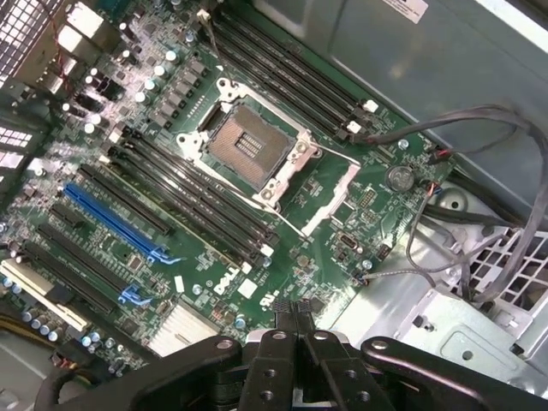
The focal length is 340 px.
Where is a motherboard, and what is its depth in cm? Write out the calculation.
Position in the image: (199, 190)
Edge pixels: (82, 345), (296, 41)
Apparent size = √((296 - 82)² + (345 - 41)²) = 372 px
Actual size ≈ 30.5 cm
Distance = focal length × actual size / apparent size = 340 × 30.5 / 372 = 27.9 cm
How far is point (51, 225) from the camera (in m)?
0.282
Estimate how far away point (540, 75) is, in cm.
14.9
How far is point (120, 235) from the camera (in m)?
0.281
